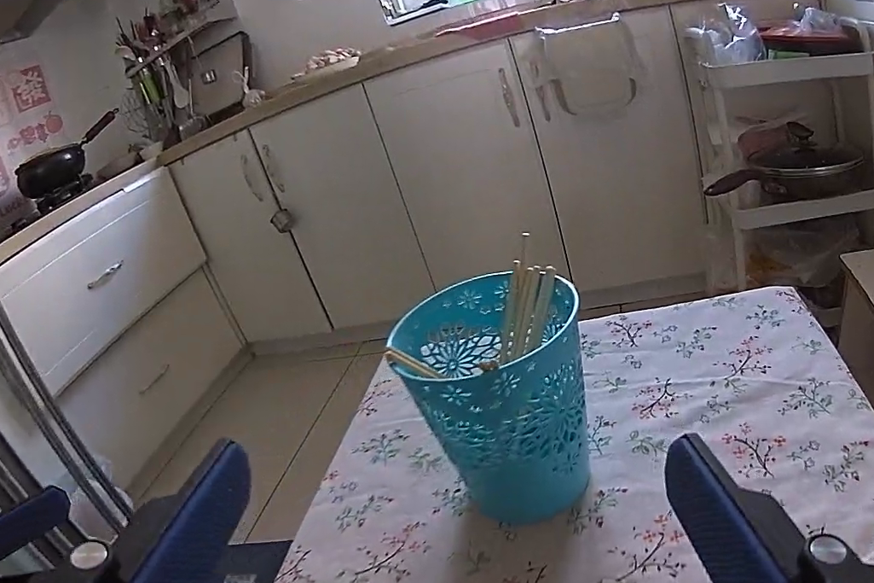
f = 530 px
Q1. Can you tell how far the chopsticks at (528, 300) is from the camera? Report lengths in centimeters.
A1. 38.0 centimeters

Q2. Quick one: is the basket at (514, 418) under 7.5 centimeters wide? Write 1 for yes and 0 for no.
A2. 0

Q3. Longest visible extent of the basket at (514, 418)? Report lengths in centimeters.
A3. 18.8 centimeters

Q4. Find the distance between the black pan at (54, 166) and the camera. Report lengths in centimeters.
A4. 121.5 centimeters

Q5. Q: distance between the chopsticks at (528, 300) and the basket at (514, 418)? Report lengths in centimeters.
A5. 10.0 centimeters

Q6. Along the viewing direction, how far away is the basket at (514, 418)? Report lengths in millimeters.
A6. 313 millimeters

